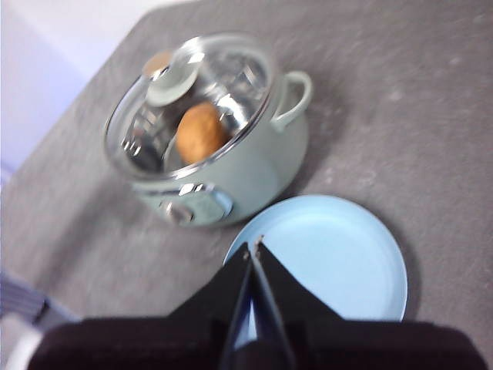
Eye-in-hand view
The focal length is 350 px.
**Question:** Does the plate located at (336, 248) lie on the left-hand or right-hand side of the gripper? Answer in JSON.
**Answer:** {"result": "right"}

**Question:** gripper has to go left to reach the lid located at (225, 69)? Answer in JSON.
**Answer:** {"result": true}

**Question:** What's the straight-line gap from fingertip to the potato? Use inches. Answer in JSON.
**Answer:** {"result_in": 12.7}

**Question:** how far do I still have to push forward to be even with the plate
Use inches. Answer in JSON.
**Answer:** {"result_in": 8.6}

